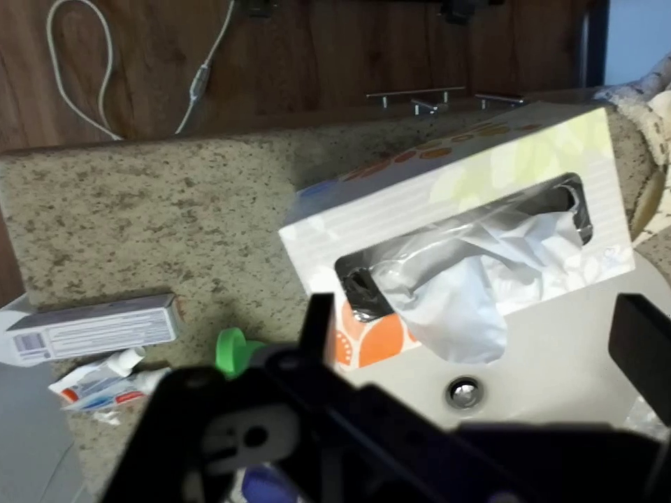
what depth is the small carton at pixel (96, 331) at
Use cm.
About 47.0 cm.
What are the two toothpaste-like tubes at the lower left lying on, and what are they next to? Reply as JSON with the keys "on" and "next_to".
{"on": "speckled countertop", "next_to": "long narrow box"}
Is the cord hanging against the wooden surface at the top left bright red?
No, it's whitish.
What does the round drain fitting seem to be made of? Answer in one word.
Metal
Checking: how far is the spot at pixel (231, 353) from my camera right now? Use cm.
About 46.1 cm.
